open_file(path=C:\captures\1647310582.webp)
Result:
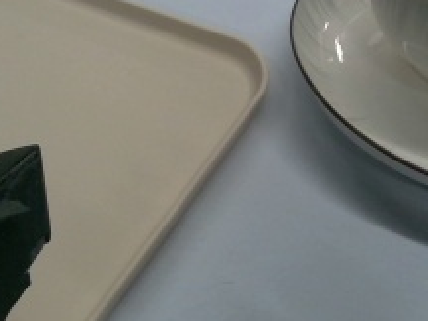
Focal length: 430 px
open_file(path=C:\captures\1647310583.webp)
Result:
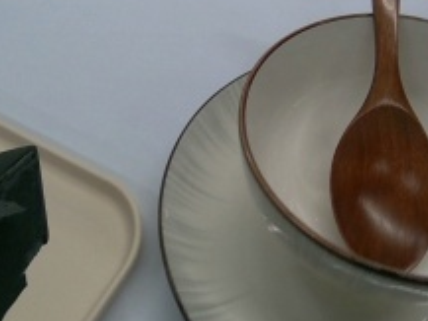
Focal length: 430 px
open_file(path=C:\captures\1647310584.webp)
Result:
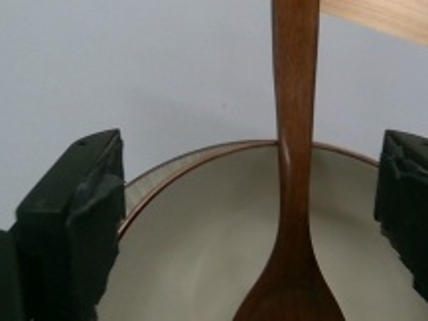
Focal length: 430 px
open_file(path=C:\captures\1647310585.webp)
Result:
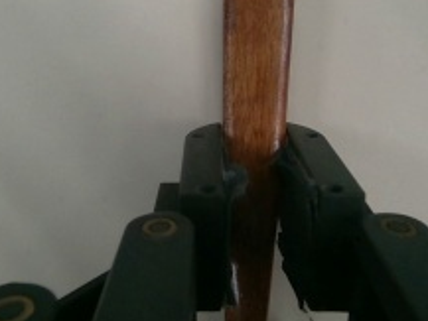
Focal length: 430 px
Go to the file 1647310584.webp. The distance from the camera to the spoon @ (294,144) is 12.6 centimetres.
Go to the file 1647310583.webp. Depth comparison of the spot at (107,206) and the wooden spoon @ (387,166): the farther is the spot at (107,206).
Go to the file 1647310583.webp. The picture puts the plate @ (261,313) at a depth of 17.9 centimetres.
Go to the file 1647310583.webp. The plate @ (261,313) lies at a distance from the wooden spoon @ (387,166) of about 7.8 centimetres.
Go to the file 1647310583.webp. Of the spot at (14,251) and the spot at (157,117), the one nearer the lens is the spot at (14,251).
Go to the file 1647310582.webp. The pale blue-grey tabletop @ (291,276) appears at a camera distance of 17.0 centimetres.
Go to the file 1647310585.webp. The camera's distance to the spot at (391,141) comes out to 11.1 centimetres.
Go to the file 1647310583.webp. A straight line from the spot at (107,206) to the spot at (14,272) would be 13.8 centimetres long.
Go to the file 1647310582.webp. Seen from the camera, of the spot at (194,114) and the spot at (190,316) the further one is the spot at (194,114).
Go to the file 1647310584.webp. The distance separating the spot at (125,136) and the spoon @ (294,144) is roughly 11.8 centimetres.
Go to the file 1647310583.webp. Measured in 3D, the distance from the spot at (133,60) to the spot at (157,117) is 5.3 centimetres.
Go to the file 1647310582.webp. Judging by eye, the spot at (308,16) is 22.2 centimetres from the camera.
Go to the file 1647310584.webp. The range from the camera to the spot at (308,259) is 13.1 centimetres.
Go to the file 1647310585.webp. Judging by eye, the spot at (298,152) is 8.5 centimetres from the camera.
